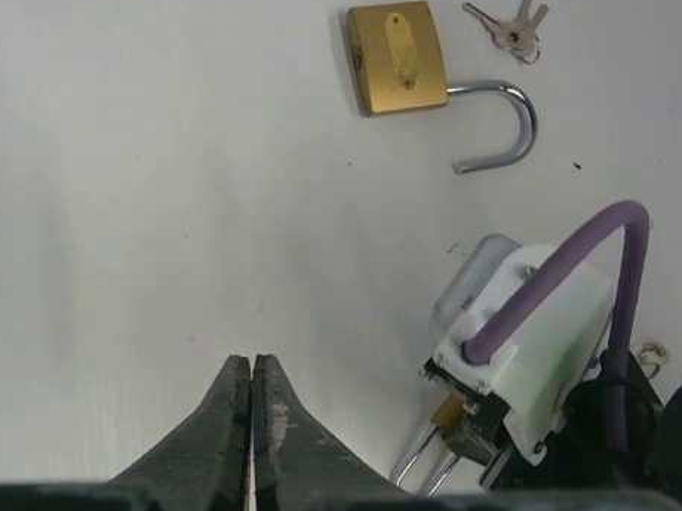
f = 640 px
1. checking depth order, the spot at [8, 334] or the keys seen at [509, 30] nearer the camera? Answer in a sentence.
The spot at [8, 334] is in front.
2. How far is the larger padlock seen at [398, 59] from me, looking through this camera? Tell me briefly.
About 395 mm.
3. distance camera the spot at [261, 162]
Tell me briefly.
Close to 379 mm.
